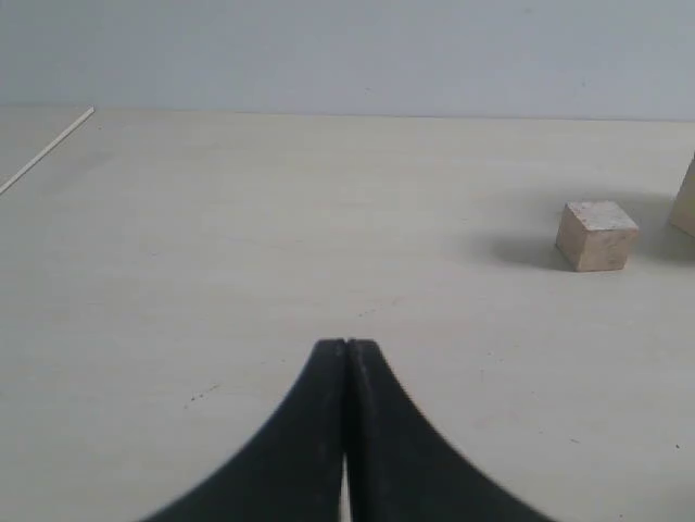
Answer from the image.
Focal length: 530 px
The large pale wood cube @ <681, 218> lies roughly 0.45 m from the fingertips.
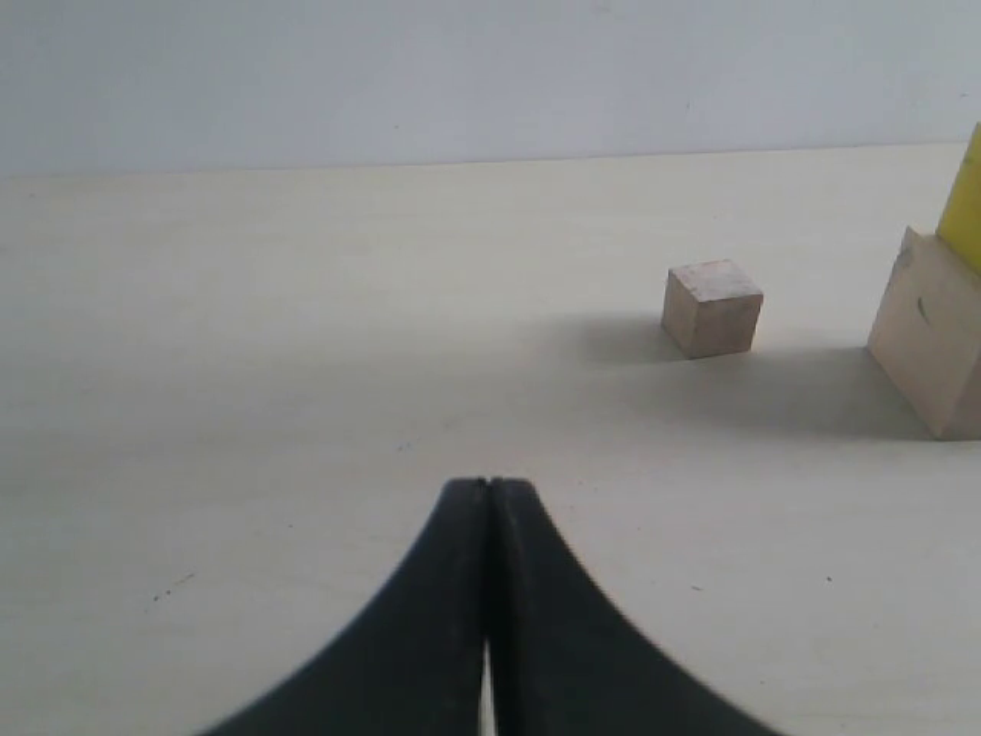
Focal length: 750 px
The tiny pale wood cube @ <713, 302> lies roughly 0.32 m from the fingertips.
